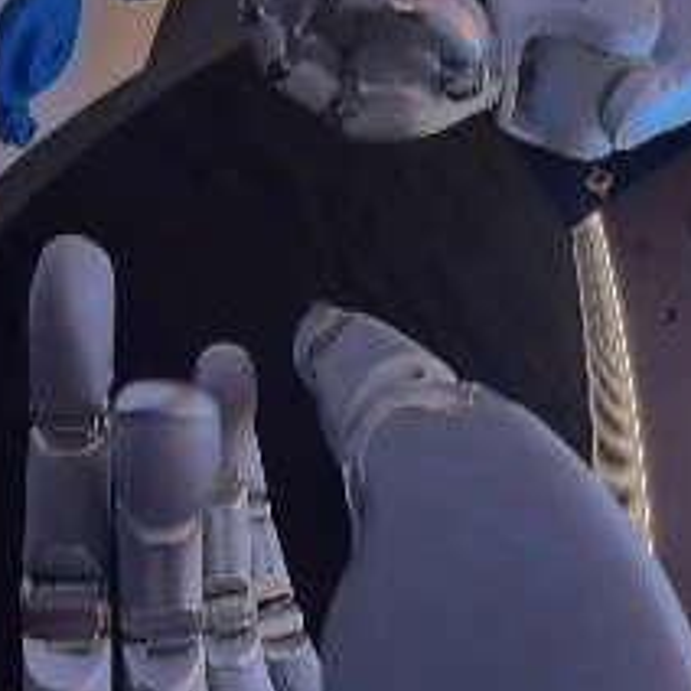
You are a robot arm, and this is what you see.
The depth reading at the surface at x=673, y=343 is 1.71 metres.
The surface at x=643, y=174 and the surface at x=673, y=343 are 1.08 metres apart.
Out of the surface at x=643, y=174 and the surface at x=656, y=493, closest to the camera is the surface at x=656, y=493.
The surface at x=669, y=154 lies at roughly 2.17 metres from the camera.
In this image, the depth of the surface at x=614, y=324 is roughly 2.08 metres.
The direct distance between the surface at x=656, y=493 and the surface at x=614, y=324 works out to 0.84 metres.
